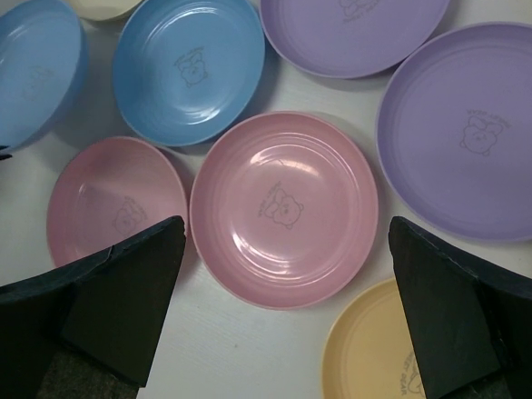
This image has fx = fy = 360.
(1) Under 20 in from my fingertips to the purple plate at pixel <478, 142>?
Solution: Yes
(2) Which way is the pink plate at pixel <283, 204> from the gripper, left or right?
Solution: Left
(3) Along the gripper's pointing direction, how far is the fingertip plane from the pink plate at pixel <283, 204>?
Solution: 5.6 in
